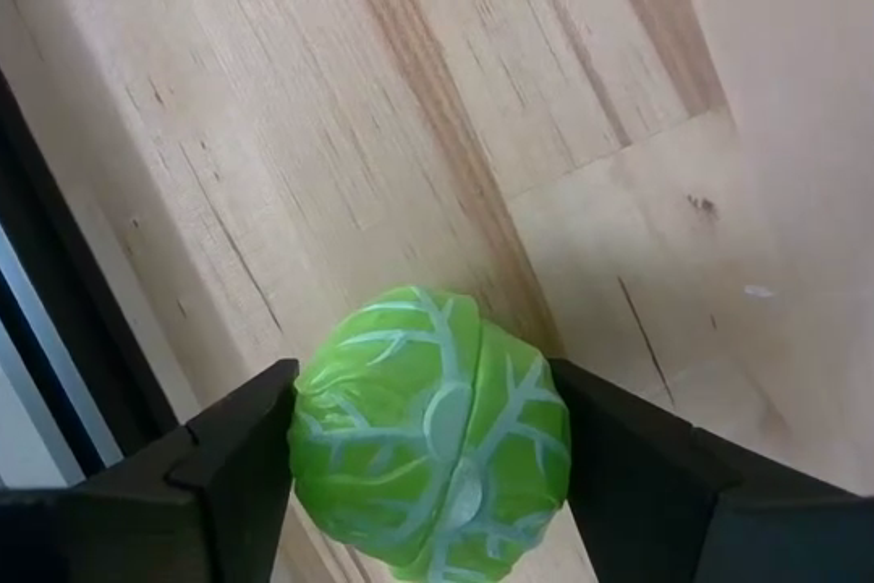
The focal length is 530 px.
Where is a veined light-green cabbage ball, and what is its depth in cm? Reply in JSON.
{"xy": [429, 434], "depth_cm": 8.1}
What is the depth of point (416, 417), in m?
0.082
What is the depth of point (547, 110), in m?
0.101
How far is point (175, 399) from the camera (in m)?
0.135
